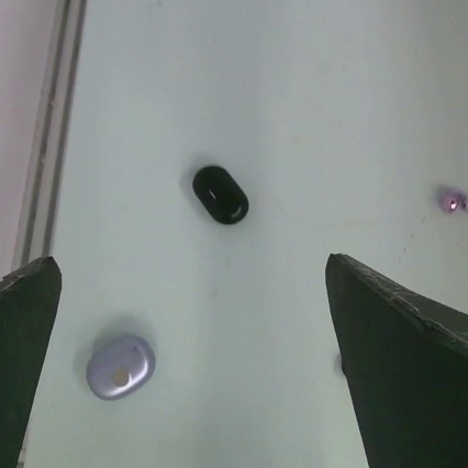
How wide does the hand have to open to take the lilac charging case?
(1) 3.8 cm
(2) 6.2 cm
(2) 6.2 cm

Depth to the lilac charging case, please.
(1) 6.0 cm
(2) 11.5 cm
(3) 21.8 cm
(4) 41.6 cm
(4) 41.6 cm

